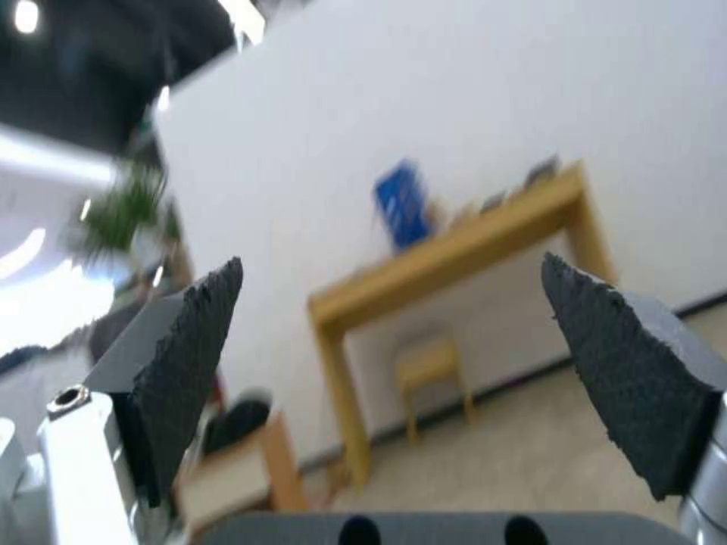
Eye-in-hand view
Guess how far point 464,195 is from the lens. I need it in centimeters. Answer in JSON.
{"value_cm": 214.2}

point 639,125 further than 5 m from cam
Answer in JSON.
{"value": false}

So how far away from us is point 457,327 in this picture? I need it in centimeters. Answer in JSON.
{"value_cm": 217.5}

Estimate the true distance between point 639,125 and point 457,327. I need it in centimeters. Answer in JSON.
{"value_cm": 126.0}

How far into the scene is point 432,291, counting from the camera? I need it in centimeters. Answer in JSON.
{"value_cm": 215.9}

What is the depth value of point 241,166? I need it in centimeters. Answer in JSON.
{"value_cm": 243.2}

